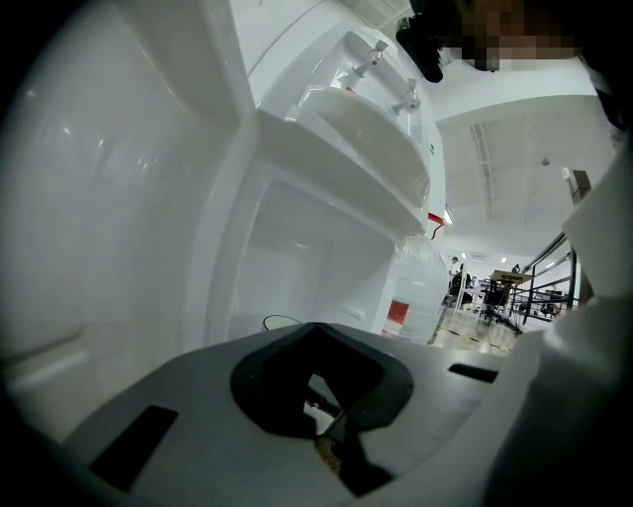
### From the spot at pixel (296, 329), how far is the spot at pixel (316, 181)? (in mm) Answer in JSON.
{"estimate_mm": 142}

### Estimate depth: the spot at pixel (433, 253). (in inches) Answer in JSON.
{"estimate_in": 14.5}

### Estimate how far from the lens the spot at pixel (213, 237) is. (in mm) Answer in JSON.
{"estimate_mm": 98}

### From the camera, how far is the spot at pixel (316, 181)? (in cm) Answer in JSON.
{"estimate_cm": 15.3}

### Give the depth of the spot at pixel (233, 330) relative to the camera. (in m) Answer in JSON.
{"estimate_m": 0.266}

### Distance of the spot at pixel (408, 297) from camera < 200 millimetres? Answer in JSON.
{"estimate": false}

